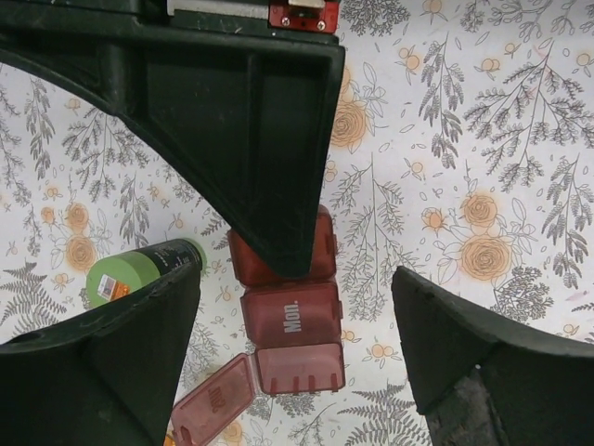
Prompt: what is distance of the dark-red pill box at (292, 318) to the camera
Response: Its depth is about 147 mm.

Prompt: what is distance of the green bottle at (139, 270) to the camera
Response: Its depth is about 269 mm.

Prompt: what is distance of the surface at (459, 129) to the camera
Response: Its depth is about 307 mm.

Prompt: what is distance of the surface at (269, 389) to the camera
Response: Its depth is about 162 mm.

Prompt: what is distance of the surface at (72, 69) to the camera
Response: Its depth is about 100 mm.

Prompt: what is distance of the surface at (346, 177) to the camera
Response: Its depth is about 330 mm.

